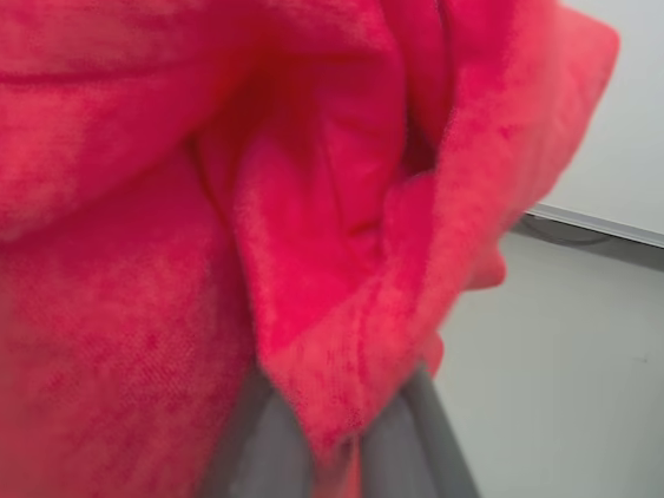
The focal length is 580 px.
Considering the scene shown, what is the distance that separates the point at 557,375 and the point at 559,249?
191 millimetres

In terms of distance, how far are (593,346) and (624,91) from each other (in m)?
0.286

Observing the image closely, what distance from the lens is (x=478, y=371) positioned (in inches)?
25.23

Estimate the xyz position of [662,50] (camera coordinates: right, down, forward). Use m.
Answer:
(0.303, -0.183, 0.512)

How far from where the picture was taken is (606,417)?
1.976 ft

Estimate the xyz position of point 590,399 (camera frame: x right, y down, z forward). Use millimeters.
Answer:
(275, 161, 615)

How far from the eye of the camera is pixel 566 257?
747 millimetres

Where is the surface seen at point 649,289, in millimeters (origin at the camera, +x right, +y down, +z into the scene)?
(393, 51, 707)

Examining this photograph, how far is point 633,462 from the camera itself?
0.571 m

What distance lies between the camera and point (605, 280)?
71.9cm

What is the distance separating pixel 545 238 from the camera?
2.514 ft

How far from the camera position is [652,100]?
55.0 centimetres

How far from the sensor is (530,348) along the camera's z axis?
0.657m

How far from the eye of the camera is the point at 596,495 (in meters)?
0.552
